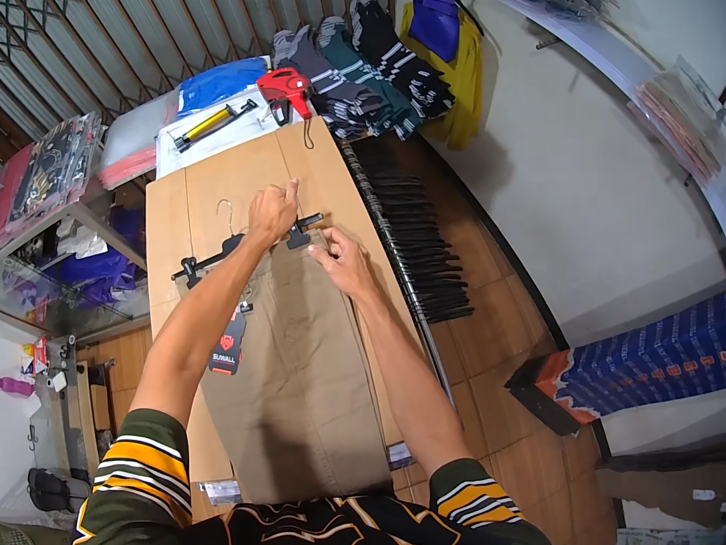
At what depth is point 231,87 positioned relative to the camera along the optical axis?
0.870 metres

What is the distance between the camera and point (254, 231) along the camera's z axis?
49.7cm

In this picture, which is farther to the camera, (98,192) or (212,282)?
(98,192)

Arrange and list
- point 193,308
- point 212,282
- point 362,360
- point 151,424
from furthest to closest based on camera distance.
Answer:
point 362,360
point 212,282
point 193,308
point 151,424

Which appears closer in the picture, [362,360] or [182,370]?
[182,370]

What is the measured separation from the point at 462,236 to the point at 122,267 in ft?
5.275

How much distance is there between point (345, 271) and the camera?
52.9 cm

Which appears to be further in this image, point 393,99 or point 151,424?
point 393,99

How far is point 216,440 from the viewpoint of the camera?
493mm

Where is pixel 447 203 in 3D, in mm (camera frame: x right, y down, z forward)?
(460, -362, 1714)

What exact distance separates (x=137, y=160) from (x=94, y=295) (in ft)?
2.554

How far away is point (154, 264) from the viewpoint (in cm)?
63.4

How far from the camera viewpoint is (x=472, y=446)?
1347 mm

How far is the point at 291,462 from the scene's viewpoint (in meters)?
0.476

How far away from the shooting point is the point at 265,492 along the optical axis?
18.07 inches

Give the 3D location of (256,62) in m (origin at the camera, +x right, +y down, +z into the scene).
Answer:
(-0.334, -0.730, 0.933)

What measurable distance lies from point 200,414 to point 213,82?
1020mm

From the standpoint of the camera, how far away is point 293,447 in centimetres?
48.5

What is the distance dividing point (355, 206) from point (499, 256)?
120.9cm

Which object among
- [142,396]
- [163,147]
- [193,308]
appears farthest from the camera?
[163,147]

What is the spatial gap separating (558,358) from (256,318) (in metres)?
1.275

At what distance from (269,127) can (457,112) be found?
0.905m

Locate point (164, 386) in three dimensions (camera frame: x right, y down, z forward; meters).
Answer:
(-0.188, 0.114, 0.265)
